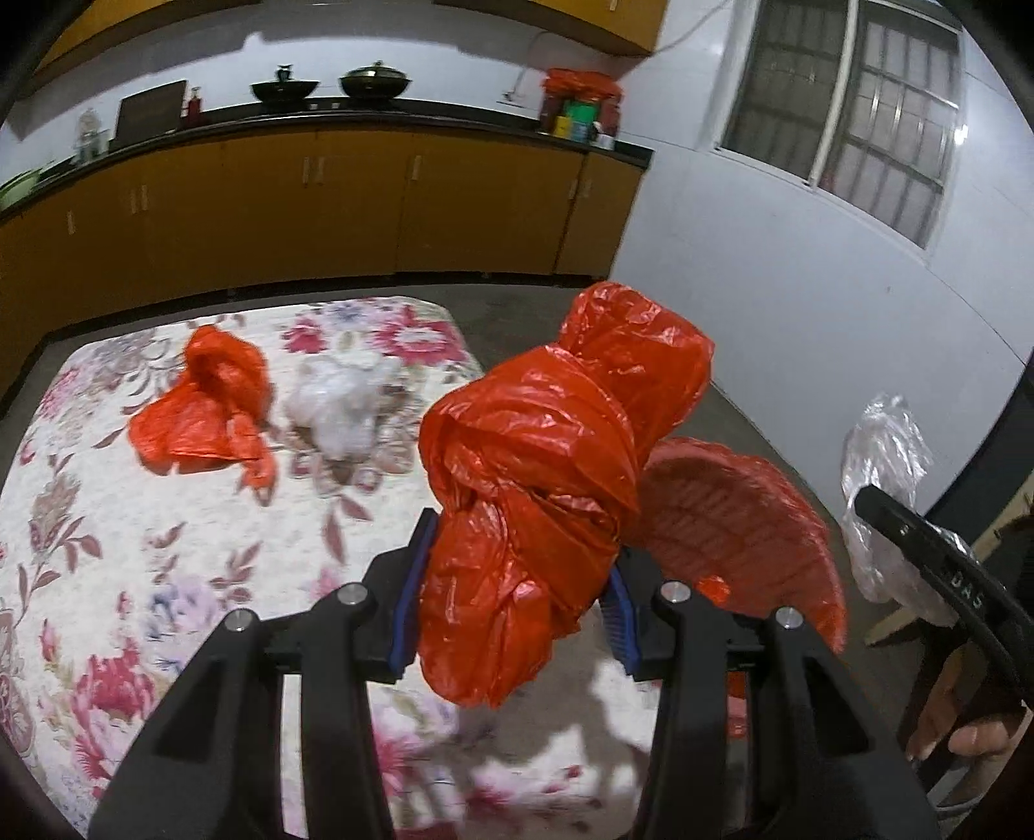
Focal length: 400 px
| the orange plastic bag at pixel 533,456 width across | 59 mm |
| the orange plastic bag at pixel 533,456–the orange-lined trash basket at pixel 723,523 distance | 409 mm |
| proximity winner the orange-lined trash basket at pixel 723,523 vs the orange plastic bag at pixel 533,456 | the orange plastic bag |
